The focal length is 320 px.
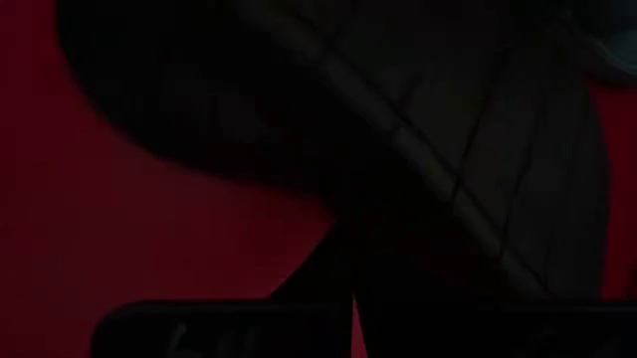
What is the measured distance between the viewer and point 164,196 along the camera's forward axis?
0.493ft

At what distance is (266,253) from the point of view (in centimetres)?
16.0

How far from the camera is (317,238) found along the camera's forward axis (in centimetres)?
16.5

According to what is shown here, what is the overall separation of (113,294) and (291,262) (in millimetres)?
80

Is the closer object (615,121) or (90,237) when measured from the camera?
(90,237)

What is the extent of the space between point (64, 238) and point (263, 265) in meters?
0.088

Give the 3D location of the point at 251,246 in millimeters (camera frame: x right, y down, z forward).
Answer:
(-34, 31, 158)

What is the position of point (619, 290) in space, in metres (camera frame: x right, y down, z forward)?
(0.190, 0.069, 0.203)

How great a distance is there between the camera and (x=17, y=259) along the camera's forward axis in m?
0.135

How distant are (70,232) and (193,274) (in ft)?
0.183

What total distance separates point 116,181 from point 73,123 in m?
0.032

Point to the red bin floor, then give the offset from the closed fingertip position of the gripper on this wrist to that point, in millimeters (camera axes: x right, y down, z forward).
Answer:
(118, 229), offset (-101, 2, 35)

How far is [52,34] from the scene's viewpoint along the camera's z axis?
143mm

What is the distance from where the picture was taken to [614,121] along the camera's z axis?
21.7 cm

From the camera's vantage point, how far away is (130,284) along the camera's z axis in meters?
0.144

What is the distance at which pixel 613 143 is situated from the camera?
21.5cm

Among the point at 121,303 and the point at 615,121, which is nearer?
the point at 121,303
